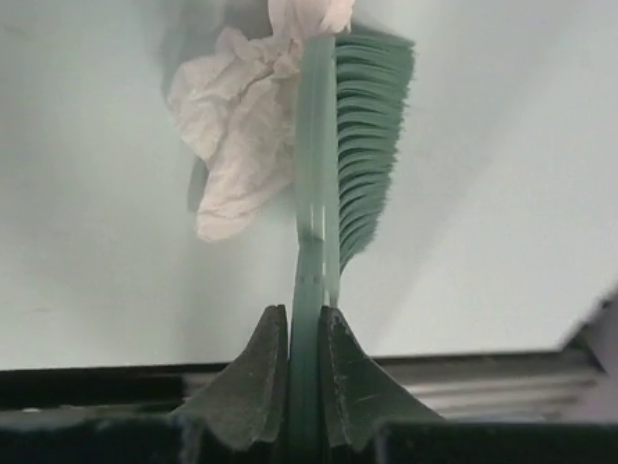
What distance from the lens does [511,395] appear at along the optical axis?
49.4cm

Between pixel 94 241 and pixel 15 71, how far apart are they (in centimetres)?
9.2

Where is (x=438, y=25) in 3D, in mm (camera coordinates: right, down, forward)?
(54, -87, 230)

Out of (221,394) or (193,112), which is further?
(193,112)

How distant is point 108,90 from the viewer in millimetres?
218

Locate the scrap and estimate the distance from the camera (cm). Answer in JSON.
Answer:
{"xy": [237, 123], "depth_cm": 22.9}

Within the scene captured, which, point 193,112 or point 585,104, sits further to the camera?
point 585,104

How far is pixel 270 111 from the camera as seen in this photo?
22.7cm

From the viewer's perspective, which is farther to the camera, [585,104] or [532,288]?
[532,288]

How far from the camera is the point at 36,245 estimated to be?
0.263 metres

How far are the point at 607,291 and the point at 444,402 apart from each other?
6.37 inches

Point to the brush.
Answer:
(362, 125)

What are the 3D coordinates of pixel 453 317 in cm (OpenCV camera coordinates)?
(10.5, 6.2, 38.9)

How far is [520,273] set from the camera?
0.368 meters

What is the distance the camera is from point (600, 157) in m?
0.307

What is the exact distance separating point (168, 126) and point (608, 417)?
469 millimetres

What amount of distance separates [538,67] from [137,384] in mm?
300

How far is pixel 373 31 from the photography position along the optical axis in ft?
0.738

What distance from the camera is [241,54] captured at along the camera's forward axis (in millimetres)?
211
